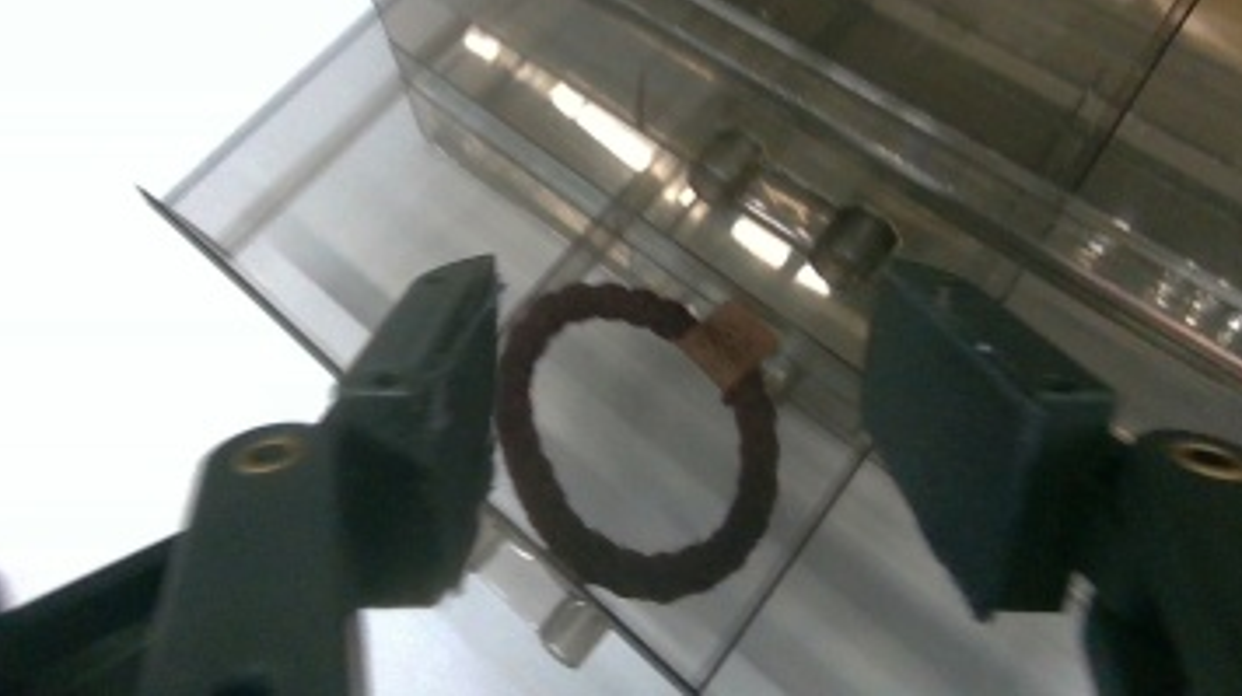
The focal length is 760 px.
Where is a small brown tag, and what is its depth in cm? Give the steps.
Pixel: (729, 341)
Opposite edges: (707, 316), (751, 370)
Apparent size = √((751 - 707)² + (370 - 316)²) = 70 px
Physical size ≈ 1.4 cm
Distance = focal length × physical size / apparent size = 760 × 1.4 / 70 = 15.2 cm
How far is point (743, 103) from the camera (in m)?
0.124
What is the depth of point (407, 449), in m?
0.072
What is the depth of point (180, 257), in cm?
22.4
